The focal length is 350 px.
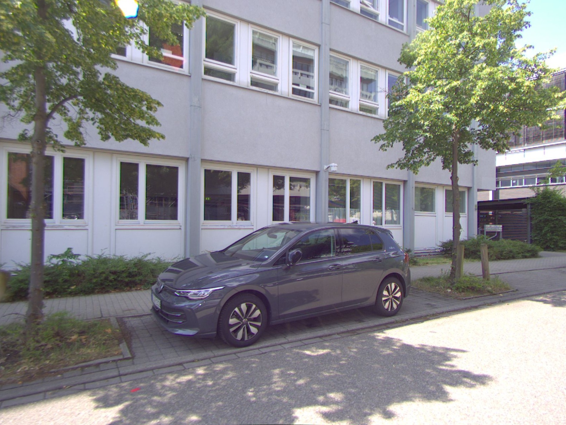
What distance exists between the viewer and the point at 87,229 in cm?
861

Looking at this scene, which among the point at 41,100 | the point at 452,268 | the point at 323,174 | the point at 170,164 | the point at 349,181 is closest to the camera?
the point at 41,100

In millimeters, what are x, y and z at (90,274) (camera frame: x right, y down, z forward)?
(-3992, 1231, 7158)

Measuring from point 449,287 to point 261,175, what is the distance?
6.27 meters

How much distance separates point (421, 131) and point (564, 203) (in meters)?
15.6

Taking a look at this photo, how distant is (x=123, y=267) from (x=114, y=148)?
3.22 m

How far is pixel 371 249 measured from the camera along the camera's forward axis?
560cm

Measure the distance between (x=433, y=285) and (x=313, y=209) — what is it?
5.45m

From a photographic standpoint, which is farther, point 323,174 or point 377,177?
point 377,177

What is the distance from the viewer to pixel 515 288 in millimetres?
7796

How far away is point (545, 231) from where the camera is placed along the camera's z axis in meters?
17.9

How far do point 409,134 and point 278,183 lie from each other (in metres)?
7.25

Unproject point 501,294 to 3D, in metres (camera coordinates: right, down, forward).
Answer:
(4.49, 1.62, 7.21)

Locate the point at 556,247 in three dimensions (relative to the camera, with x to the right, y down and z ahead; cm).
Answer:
(1381, 168, 1778)

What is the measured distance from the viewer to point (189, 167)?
9705 millimetres

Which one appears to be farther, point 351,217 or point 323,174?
point 351,217

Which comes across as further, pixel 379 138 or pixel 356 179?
pixel 356 179

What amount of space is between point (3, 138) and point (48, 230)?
2142 mm

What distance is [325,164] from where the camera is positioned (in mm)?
12064

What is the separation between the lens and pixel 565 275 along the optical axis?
386 inches

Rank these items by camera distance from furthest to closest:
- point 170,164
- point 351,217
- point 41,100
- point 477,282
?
point 351,217, point 170,164, point 477,282, point 41,100

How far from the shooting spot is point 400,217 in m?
14.7

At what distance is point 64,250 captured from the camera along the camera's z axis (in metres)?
6.74
